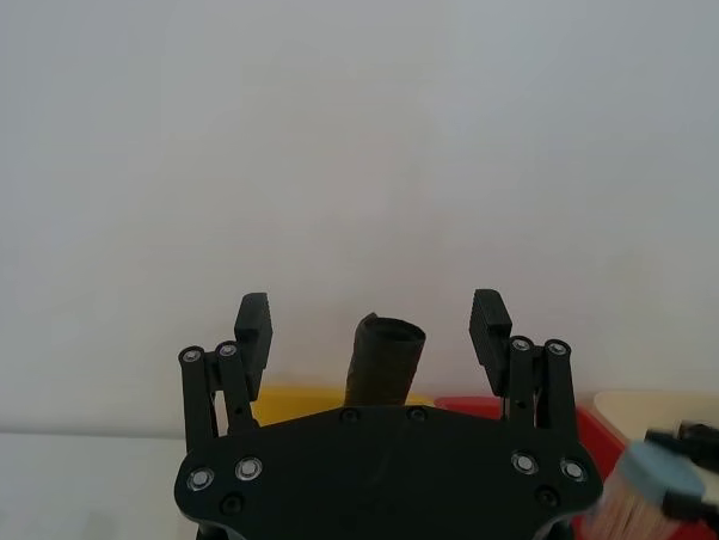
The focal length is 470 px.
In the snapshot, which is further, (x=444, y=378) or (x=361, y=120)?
(x=444, y=378)

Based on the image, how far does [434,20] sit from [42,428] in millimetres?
527

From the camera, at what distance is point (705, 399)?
0.600 m

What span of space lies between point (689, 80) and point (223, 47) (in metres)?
0.423

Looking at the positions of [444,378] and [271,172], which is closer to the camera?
[271,172]

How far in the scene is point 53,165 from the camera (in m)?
0.388

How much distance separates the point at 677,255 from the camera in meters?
0.504

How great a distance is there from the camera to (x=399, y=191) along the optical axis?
436 millimetres

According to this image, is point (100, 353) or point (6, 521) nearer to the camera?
point (6, 521)

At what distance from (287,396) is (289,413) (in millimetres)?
18

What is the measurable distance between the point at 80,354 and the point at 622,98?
566 mm

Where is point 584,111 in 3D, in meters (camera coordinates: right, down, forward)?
(0.208, -0.146, 0.432)

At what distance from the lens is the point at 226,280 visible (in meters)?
0.446

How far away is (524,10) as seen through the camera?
39.5 centimetres

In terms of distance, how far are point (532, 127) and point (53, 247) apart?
445 millimetres

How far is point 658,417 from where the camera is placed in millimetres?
564

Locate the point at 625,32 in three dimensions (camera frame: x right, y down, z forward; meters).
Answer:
(0.236, -0.211, 0.414)

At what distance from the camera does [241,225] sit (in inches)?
16.82

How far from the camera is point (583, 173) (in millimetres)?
453

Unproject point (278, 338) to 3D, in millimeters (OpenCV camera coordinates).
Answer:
(-82, 70, 477)

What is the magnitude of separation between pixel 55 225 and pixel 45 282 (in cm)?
5.6
